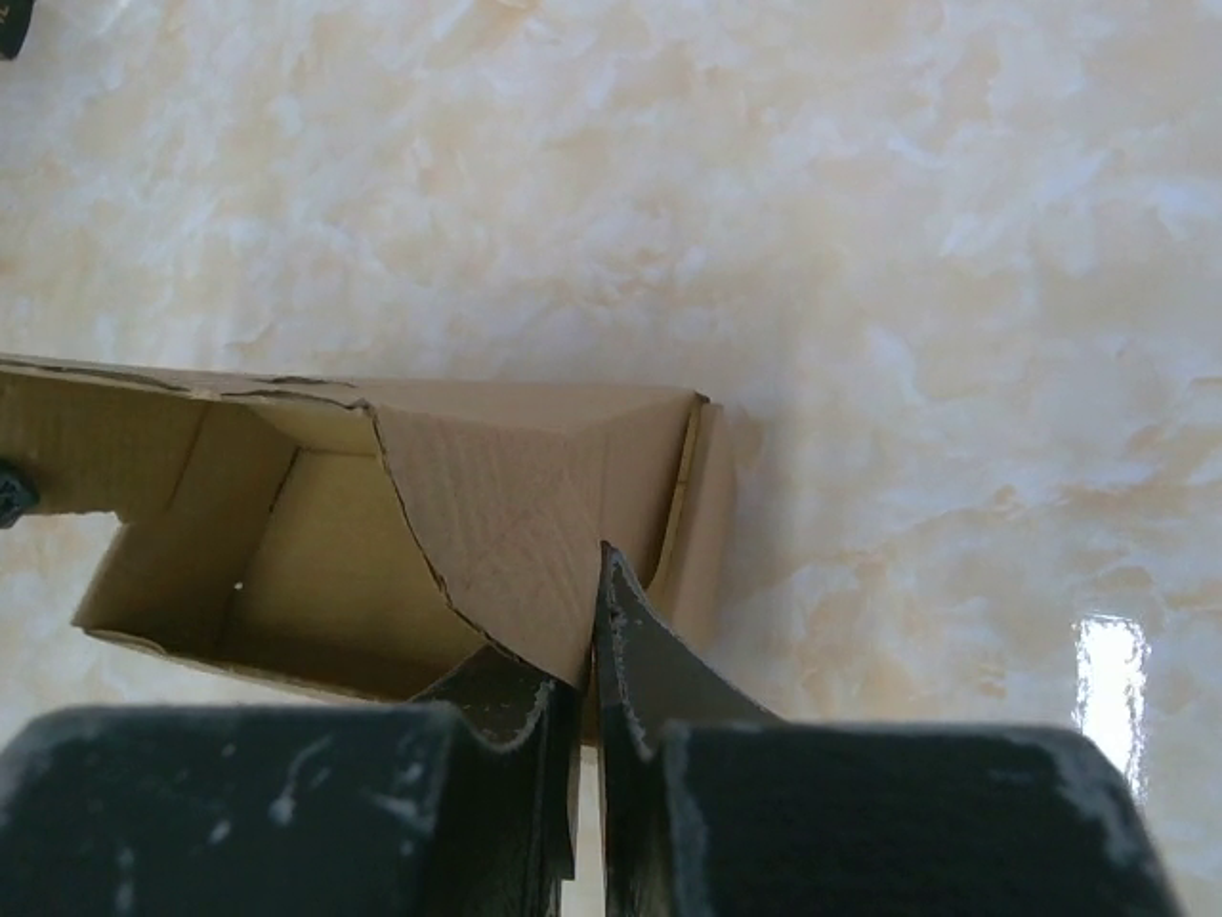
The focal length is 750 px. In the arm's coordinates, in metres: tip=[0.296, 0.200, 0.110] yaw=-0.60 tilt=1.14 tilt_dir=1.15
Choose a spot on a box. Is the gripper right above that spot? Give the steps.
Box: pixel (329, 533)
Where the gripper would land: (666, 583)
Offset right in the image: about -0.143 m
Offset up in the image: about 0.025 m
Image right, in the arm's axes = (cos(yaw), sin(yaw)) = (cos(-0.60), sin(-0.60)) = (0.825, -0.565)
Image up, in the arm's axes = (-sin(yaw), cos(yaw)) = (0.565, 0.825)
Move = offset right * image right + offset up * image up = -0.143 * (0.825, -0.565) + 0.025 * (0.565, 0.825) = (-0.104, 0.101) m
Target = tip + move = (0.296, 0.200) + (-0.104, 0.101) = (0.192, 0.301) m
Distance to move = sqrt((-0.104)^2 + 0.101^2) = 0.145 m
Lined up (within 0.02 m)? 0.145 >= 0.02, so no
